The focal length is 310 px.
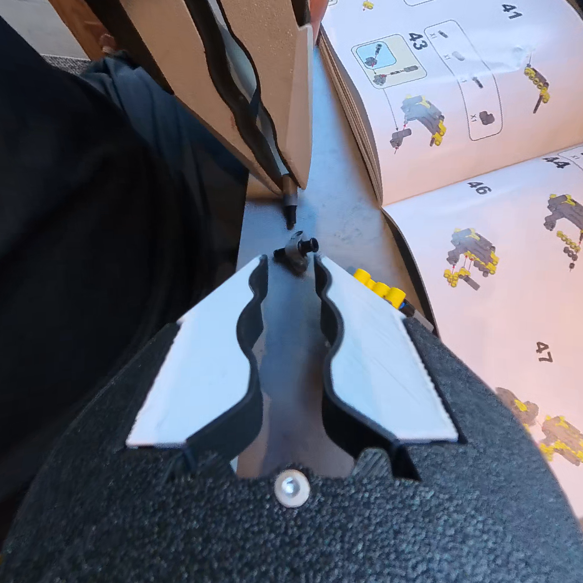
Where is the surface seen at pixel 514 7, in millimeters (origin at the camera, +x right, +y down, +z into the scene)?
(121, -153, 165)

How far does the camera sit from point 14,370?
12.8 centimetres

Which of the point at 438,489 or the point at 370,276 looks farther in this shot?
the point at 370,276

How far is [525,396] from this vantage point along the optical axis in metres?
0.157

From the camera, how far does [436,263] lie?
0.151 metres

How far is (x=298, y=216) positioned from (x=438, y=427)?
0.126 meters

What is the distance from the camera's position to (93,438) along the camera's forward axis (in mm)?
63

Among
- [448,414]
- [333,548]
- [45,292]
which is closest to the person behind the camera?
[333,548]

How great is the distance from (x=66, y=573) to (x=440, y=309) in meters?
0.154

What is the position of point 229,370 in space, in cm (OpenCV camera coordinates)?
(-1.6, 2.0, 7.9)

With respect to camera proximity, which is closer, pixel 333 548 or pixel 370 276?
pixel 333 548

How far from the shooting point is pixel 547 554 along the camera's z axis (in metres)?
0.047

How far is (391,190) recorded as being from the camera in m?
0.162

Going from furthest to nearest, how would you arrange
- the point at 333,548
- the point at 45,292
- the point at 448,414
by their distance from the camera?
the point at 45,292, the point at 448,414, the point at 333,548

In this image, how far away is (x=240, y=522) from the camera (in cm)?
4.8

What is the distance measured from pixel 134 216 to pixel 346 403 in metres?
0.170

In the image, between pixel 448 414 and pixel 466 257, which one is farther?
pixel 466 257

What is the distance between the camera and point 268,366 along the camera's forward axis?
0.157 m

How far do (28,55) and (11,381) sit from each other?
0.158 meters

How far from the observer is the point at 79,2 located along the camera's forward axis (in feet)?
2.119

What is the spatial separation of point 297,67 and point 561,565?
0.490 ft

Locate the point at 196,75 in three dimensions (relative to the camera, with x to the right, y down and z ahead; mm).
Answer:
(-39, -88, 127)

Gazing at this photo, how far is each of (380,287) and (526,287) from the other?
79 millimetres
